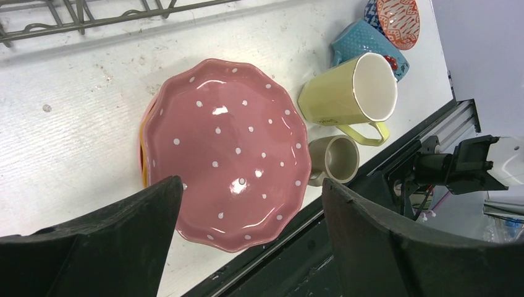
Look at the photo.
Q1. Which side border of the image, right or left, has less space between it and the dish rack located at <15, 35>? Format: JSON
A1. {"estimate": "left"}

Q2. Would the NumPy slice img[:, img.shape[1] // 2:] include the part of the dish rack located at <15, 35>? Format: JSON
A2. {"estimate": "no"}

